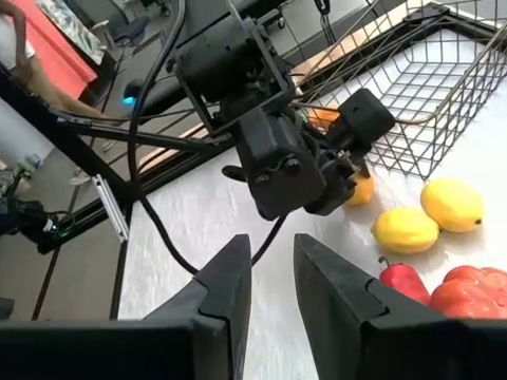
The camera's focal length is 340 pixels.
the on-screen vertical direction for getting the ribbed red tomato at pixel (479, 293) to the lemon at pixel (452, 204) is up
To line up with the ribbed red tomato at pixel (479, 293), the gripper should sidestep right.
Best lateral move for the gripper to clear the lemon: left.
